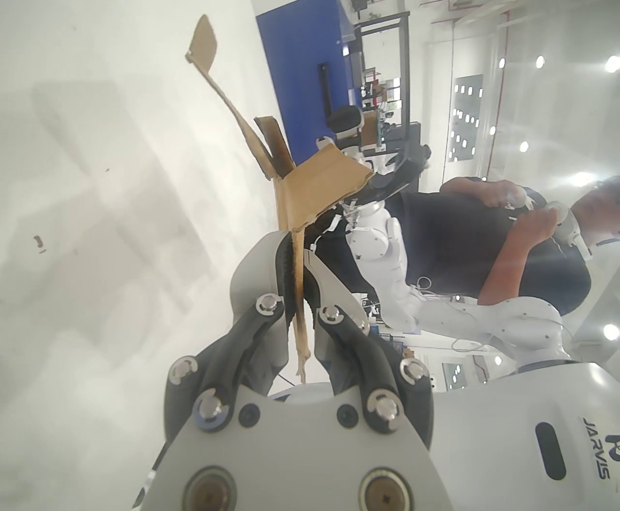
1. Check whether the distance from the camera to point (468, 86) exceeds 2 m.
Yep
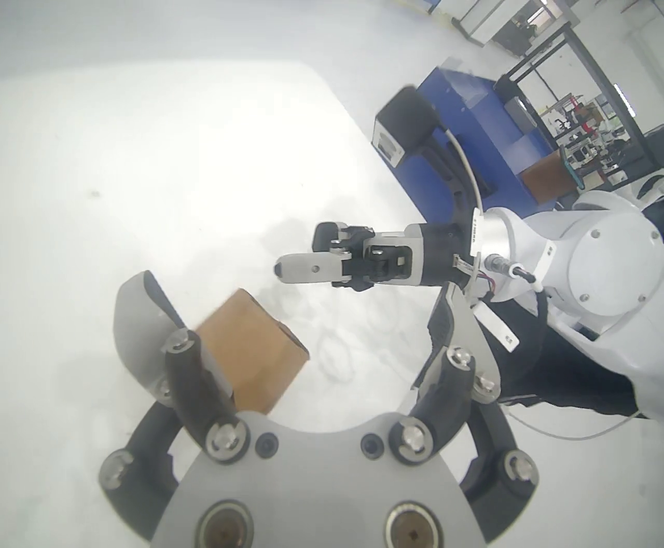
2. Check whether the distance from the camera to point (506, 89) exceeds 0.35 m.
Yep
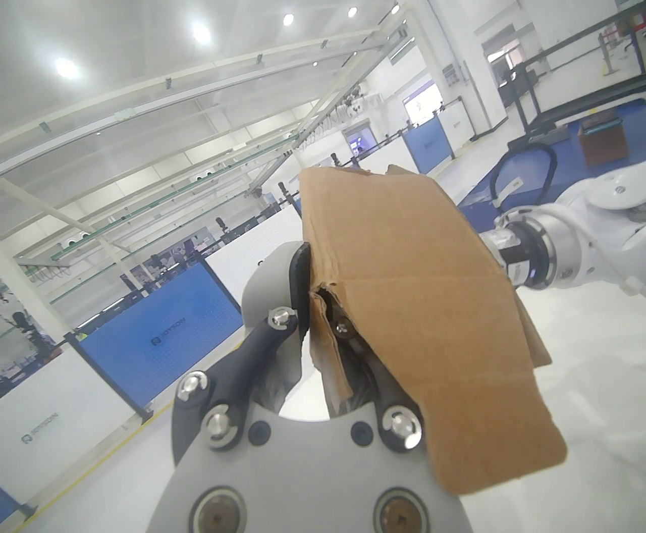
3. Check whether the distance from the camera to point (430, 413) exceeds 0.15 m.
Nope
